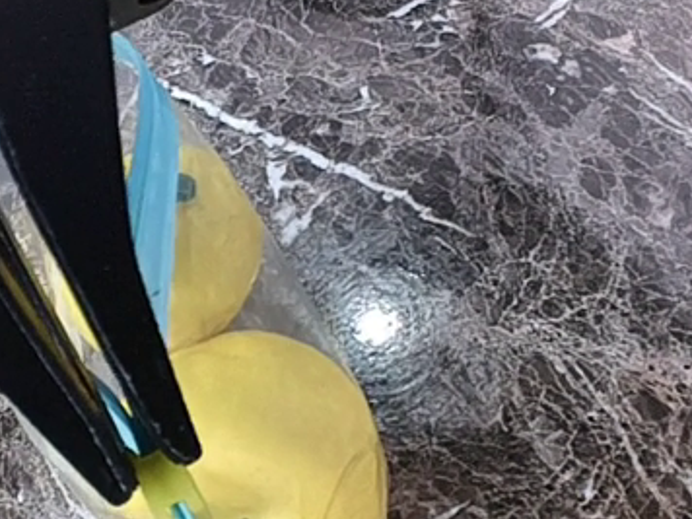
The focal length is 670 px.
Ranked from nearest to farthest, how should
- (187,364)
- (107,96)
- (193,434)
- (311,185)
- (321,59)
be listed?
(107,96)
(193,434)
(187,364)
(311,185)
(321,59)

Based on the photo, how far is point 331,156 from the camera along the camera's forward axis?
277 millimetres

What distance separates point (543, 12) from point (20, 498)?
311mm

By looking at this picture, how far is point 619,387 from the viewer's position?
202 mm

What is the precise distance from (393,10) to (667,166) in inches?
5.99

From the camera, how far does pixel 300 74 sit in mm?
307

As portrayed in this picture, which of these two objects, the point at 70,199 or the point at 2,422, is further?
the point at 2,422

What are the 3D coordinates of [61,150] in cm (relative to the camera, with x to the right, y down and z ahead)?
(-3.1, -1.2, 6.8)

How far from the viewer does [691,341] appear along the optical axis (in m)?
0.203

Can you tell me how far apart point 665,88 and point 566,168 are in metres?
0.063

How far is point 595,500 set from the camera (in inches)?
7.32

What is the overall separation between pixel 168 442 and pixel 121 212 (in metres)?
0.034

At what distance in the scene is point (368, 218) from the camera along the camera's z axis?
10.12 inches

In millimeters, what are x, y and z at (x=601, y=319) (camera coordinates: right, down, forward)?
(87, 19, 215)

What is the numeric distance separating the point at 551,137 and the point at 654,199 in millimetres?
48

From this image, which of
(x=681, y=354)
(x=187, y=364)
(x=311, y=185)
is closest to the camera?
(x=187, y=364)

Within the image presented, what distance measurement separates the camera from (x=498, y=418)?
207mm

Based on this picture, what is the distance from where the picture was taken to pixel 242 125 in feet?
0.981

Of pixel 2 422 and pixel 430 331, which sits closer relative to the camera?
pixel 430 331

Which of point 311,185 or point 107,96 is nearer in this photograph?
point 107,96

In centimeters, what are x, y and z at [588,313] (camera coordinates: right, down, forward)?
(8.2, 1.7, 21.7)

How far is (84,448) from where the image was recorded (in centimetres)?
8.1

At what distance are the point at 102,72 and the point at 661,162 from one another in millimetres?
226
